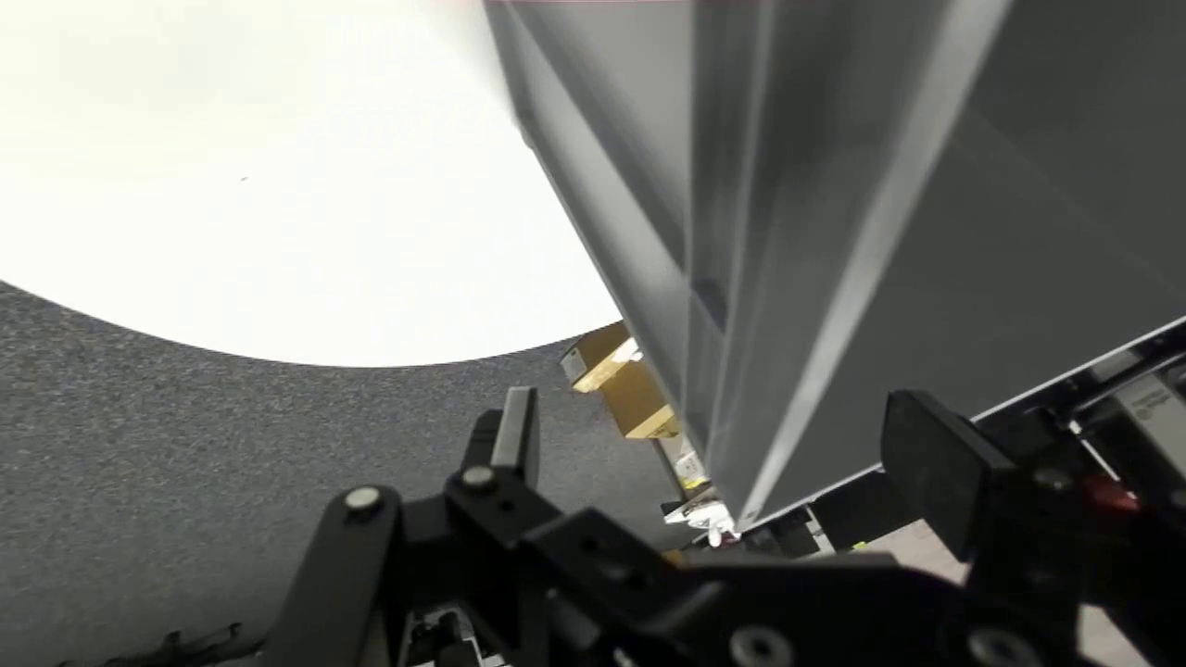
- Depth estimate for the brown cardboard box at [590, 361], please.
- 2.532 metres.
